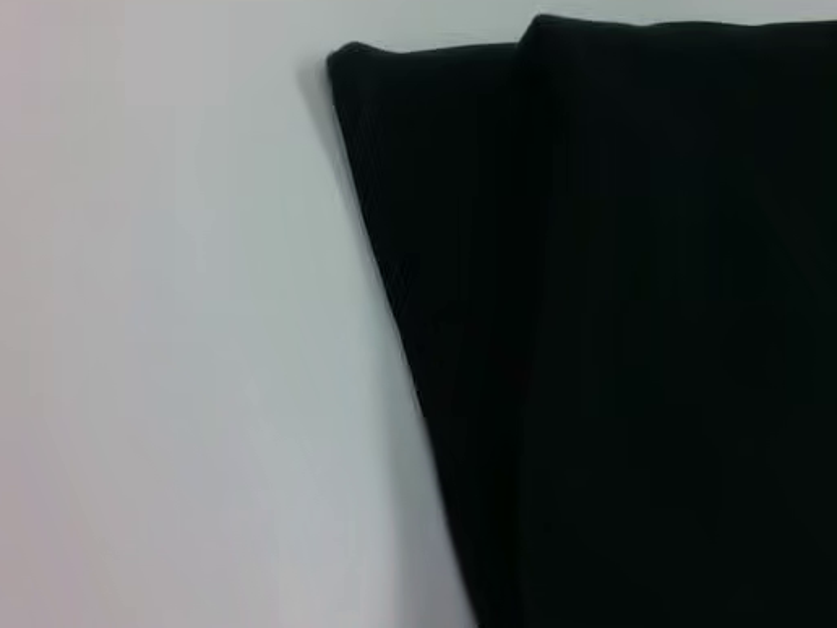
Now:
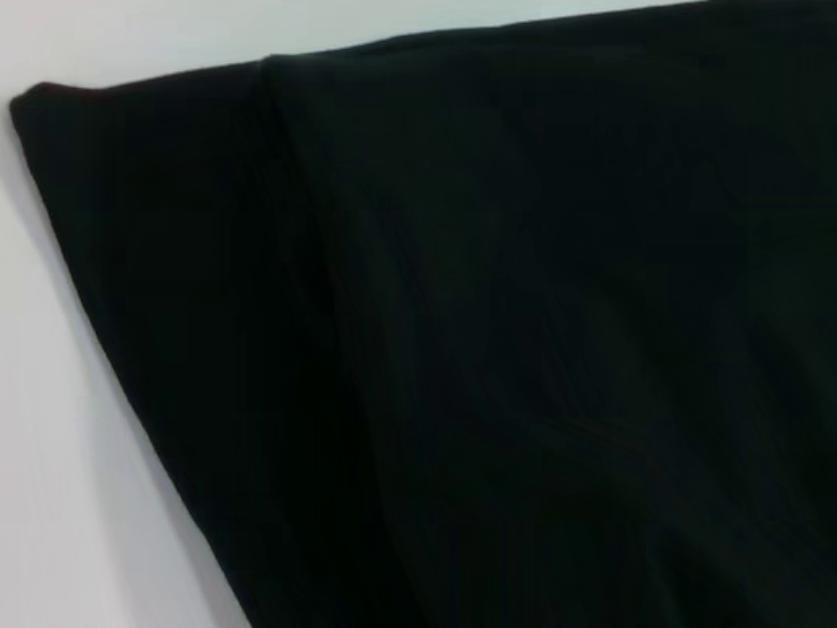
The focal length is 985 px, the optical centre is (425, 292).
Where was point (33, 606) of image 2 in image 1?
out of view
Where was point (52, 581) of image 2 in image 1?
out of view
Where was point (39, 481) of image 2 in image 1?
out of view
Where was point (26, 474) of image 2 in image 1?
out of view
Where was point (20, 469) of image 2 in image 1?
out of view
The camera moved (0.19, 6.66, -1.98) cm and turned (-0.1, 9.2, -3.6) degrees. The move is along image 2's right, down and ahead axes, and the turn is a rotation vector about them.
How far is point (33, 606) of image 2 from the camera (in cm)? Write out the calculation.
In image 1: out of view, so can't triangulate
Depth by eye ~ 18.6 cm
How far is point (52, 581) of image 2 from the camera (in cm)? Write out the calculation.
In image 1: out of view, so can't triangulate
Depth by eye ~ 18.9 cm
